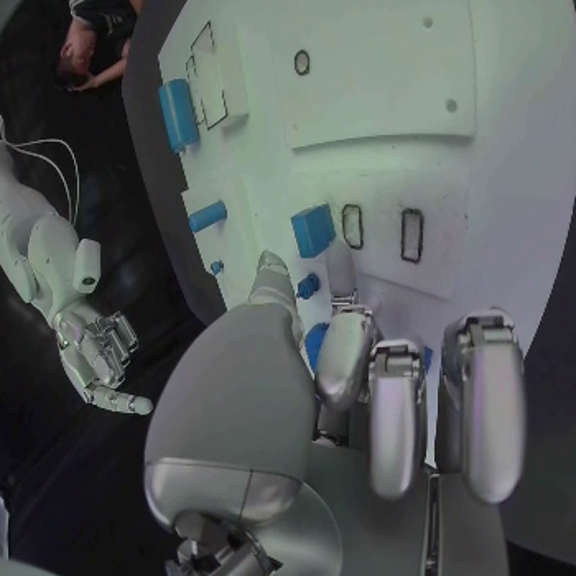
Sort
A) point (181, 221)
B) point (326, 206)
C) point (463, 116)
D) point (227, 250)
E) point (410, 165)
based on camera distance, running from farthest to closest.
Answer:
point (181, 221) → point (227, 250) → point (326, 206) → point (410, 165) → point (463, 116)

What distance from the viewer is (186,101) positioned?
0.200 metres

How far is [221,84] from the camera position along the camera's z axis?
0.472 feet

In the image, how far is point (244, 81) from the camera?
15.0 centimetres

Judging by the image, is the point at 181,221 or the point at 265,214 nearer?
the point at 265,214

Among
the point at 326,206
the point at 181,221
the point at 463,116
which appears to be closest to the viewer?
the point at 463,116

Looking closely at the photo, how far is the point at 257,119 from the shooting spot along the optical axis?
157 millimetres

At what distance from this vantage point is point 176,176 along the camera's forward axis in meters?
0.341

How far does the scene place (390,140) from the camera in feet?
0.316

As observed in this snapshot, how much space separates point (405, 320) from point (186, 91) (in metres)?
0.269

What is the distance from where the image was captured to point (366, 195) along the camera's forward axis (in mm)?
114

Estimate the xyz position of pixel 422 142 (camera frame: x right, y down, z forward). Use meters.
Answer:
(0.060, -0.056, 0.085)

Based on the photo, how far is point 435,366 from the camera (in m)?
0.121

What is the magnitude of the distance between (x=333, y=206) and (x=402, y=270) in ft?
0.169

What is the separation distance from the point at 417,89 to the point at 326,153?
62mm

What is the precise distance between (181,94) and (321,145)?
0.579ft

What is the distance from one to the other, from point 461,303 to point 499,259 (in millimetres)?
29

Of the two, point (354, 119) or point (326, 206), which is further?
point (326, 206)

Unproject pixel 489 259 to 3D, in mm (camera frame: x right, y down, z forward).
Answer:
(94, -13, 79)

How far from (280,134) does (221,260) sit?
0.538 feet

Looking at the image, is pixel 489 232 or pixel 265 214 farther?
pixel 265 214

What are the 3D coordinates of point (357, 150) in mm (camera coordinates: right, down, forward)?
(37, -61, 112)

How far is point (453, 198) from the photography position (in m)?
0.081
